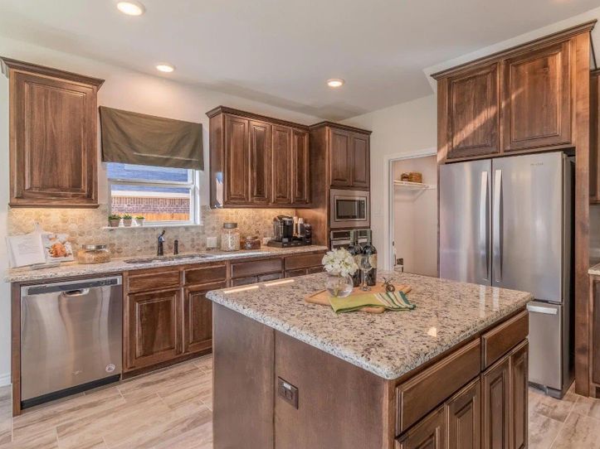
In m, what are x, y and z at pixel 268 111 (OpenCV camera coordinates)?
(-0.41, -1.49, 4.61)

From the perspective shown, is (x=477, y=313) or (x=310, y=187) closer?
(x=477, y=313)

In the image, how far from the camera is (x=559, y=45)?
2.54 m

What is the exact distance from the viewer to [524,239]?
267 cm

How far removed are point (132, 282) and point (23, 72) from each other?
178 cm

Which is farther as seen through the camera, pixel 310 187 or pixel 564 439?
pixel 310 187

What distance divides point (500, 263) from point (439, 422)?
1.97 metres

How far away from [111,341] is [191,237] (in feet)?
4.43

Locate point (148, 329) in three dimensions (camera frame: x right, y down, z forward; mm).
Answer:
(-1288, 891, 3015)

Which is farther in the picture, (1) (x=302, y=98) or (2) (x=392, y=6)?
(1) (x=302, y=98)

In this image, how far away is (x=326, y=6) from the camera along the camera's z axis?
93.8 inches

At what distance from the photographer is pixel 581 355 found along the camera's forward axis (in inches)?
102

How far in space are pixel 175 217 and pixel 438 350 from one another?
3281 mm

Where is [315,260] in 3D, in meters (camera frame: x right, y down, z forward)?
(0.19, 0.43, 4.23)

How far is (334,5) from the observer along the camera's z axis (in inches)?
93.4

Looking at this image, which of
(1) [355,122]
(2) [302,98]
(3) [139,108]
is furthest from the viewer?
(1) [355,122]

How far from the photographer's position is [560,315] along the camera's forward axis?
2554 millimetres

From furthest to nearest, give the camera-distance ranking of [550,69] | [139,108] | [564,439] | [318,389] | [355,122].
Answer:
[355,122] > [139,108] > [550,69] > [564,439] > [318,389]

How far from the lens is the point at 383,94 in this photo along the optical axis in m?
4.15

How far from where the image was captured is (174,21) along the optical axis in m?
2.57

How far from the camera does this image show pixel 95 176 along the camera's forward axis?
3.00 meters

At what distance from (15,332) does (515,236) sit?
12.1 ft

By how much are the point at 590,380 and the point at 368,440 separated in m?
2.48
